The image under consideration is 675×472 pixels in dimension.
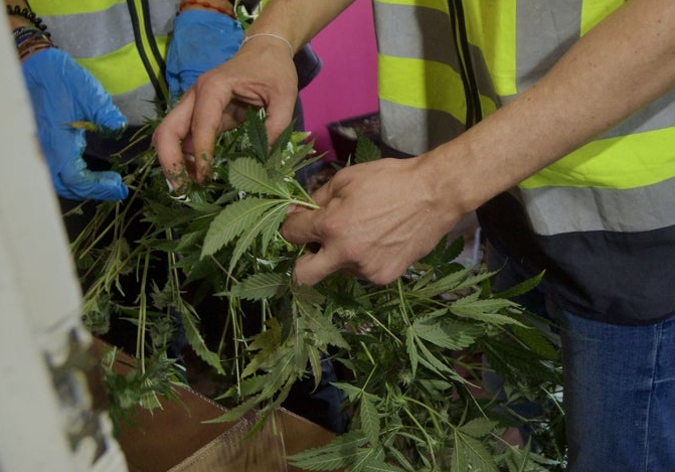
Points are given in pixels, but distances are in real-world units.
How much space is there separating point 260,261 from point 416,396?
0.84 ft

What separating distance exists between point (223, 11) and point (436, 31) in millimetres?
427

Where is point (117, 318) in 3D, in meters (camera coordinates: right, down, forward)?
(-0.38, 0.14, 1.63)

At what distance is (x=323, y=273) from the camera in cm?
94

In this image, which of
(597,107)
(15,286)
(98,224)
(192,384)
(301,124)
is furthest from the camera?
(192,384)

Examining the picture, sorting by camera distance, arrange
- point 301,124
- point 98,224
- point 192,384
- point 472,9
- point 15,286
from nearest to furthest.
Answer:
point 15,286 → point 472,9 → point 98,224 → point 301,124 → point 192,384

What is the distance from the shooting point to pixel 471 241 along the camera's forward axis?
3275 millimetres

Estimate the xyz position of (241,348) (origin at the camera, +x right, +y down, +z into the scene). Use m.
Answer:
(-0.14, 0.17, 1.41)

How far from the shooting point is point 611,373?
1125mm

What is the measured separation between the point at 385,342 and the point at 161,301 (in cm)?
31

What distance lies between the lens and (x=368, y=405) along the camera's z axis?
1.01 meters

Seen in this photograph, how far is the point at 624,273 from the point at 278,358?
43 cm

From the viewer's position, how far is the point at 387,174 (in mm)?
922

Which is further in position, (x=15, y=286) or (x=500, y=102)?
(x=500, y=102)

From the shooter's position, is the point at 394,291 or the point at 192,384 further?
the point at 192,384

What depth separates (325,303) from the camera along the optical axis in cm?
102

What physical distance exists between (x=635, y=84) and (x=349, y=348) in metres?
0.44

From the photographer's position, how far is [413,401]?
41.5 inches

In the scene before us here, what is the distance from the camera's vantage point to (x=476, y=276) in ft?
3.41

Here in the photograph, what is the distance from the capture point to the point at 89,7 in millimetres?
1459

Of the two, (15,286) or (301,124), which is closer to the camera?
(15,286)

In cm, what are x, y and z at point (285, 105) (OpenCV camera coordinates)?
(-7, -17, 113)

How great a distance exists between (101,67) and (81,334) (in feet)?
3.88
